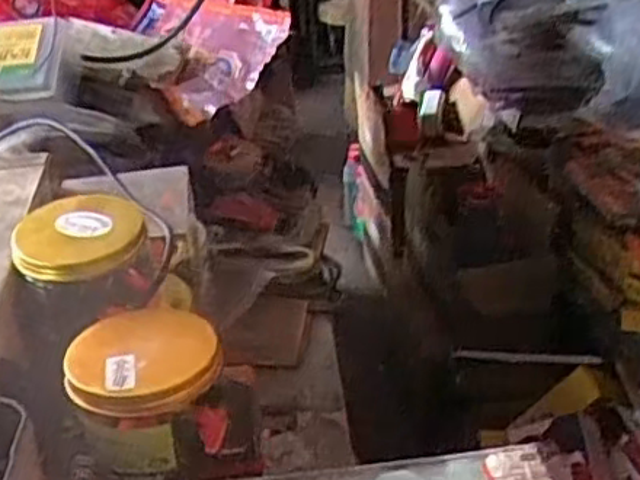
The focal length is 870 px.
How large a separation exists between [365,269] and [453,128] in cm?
71.0

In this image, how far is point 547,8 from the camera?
90.90 inches

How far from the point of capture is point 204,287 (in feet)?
2.546

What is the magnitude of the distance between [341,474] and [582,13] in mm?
1944

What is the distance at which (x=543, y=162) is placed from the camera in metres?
2.064

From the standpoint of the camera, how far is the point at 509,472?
1.542 feet

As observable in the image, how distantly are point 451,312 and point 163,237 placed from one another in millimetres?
1223

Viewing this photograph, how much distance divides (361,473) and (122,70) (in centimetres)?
62.5

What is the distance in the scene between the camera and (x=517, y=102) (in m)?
1.910

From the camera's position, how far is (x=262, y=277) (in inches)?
32.02

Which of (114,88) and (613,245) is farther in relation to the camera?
(613,245)

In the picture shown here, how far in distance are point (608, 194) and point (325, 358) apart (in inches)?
35.43

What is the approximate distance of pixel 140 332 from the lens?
0.484 meters

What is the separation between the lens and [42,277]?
51.8 centimetres

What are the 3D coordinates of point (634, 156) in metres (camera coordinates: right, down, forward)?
(0.527, -0.140, 1.473)

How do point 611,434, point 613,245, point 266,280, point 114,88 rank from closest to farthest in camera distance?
point 266,280 → point 114,88 → point 611,434 → point 613,245

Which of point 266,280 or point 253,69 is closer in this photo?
point 266,280

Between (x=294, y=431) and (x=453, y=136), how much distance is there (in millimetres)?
1866

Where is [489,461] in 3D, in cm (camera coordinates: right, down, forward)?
(9.2, 12.0, 47.5)

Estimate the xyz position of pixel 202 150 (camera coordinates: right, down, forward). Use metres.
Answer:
(-0.130, -0.099, 0.959)

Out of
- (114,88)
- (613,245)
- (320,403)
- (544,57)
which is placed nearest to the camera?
(320,403)

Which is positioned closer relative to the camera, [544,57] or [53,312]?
[53,312]

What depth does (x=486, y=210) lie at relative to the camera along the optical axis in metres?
2.130
